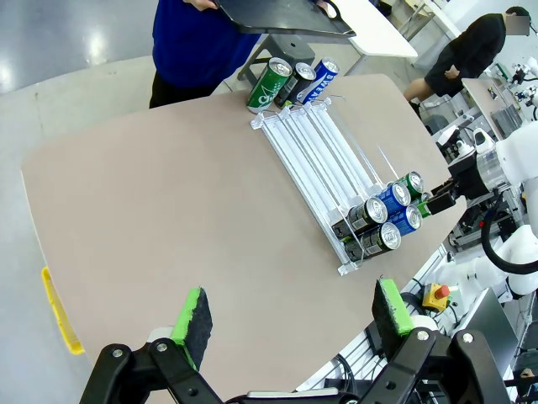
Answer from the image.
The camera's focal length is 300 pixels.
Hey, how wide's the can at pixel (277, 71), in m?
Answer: 0.048 meters.
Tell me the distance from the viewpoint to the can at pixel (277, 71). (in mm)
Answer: 560 millimeters.
